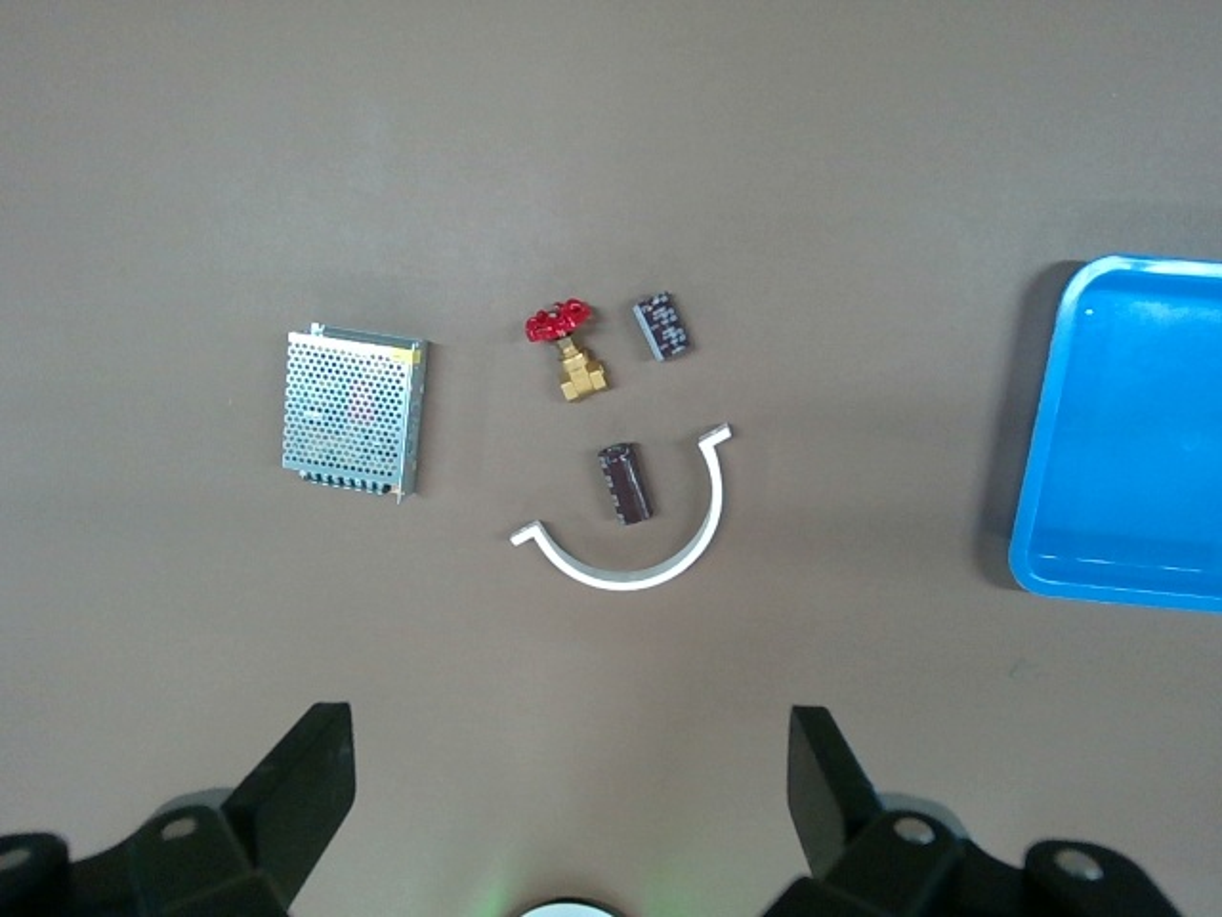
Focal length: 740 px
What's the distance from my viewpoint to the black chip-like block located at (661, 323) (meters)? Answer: About 0.564 meters from the camera.
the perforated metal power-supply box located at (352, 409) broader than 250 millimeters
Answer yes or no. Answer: no
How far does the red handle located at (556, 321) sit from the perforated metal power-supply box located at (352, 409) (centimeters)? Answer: About 17.7 centimeters apart.
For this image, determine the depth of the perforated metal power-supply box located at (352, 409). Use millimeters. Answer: It's about 583 millimeters away.
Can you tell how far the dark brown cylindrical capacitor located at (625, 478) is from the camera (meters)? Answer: The depth is 0.594 meters.
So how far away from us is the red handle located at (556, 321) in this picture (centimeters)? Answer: Its depth is about 55.6 centimeters.
